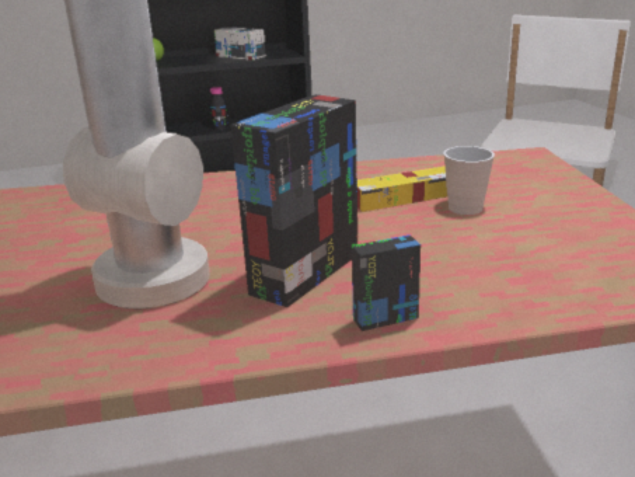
Input: From the camera, how far is pixel (108, 72) (millimeters)?
Output: About 740 millimetres
Input: Would you say the cup seen at (467, 177) sits under 2300 millimetres away from the camera? Write 1 for yes and 0 for no.
Output: 1
Input: which is nearer, pixel (408, 195) or the box seen at (296, 195)
Output: The box seen at (296, 195)
Input: depth from camera for pixel (205, 263)
Use millimeters.
Output: About 869 millimetres
Input: Is it the case that pixel (156, 300) is closer to the camera than pixel (244, 2)? Write 1 for yes and 0 for no.
Output: 1
Input: Checking: how far is the box seen at (296, 195) from the cup seen at (467, 177) (millimeters)?
Output: About 340 millimetres
Input: So how far away from us is pixel (337, 251) in this picture (millimeters)?
Output: About 885 millimetres
Input: Compute the depth of pixel (316, 239) in camera coordinates. Use millimeters.
Output: About 836 millimetres
